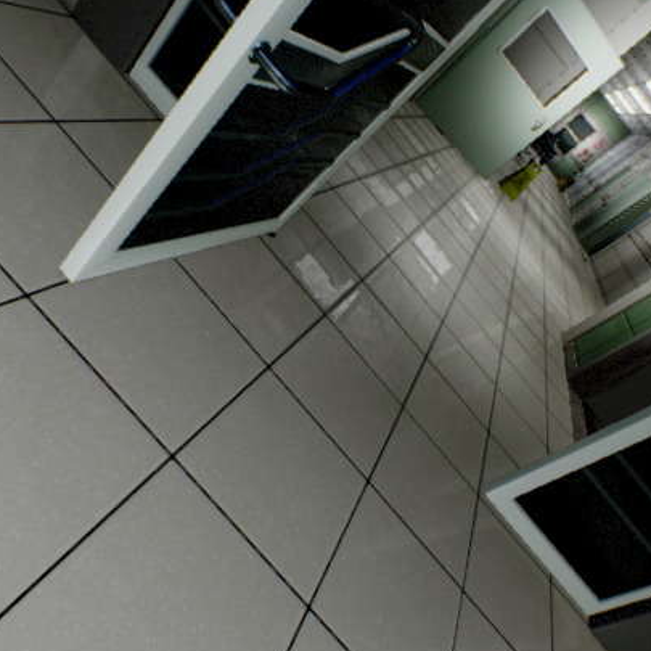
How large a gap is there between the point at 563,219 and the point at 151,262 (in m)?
13.8

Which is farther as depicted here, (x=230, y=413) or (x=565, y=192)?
(x=565, y=192)

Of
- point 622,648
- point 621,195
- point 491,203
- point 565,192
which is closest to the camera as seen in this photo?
point 622,648

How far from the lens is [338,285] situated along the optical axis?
233cm

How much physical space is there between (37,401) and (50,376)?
7 cm

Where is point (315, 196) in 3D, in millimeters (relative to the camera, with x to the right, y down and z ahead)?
(-45, -674, 2710)

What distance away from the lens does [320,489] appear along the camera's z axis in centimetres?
152

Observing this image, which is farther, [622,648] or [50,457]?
[622,648]

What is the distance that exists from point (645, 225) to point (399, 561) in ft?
35.5

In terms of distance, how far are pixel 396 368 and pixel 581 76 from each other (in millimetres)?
5755

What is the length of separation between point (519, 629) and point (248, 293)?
1.55 m

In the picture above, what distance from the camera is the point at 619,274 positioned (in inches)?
349

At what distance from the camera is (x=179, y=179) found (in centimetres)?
122

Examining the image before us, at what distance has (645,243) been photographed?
9.06 m

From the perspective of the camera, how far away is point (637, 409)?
4.06 meters

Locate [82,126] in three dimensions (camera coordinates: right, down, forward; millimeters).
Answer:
(-782, -645, 1712)

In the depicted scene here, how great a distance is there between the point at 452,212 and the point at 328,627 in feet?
13.3

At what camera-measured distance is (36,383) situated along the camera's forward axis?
1.12 m

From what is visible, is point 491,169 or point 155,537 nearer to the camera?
point 155,537

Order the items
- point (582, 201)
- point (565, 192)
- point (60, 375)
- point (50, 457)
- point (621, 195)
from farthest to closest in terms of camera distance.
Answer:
point (565, 192) > point (582, 201) > point (621, 195) > point (60, 375) > point (50, 457)

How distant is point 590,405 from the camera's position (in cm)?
423

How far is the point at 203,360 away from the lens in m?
1.49

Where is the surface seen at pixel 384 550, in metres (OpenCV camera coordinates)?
(0.19, 0.69, 1.57)
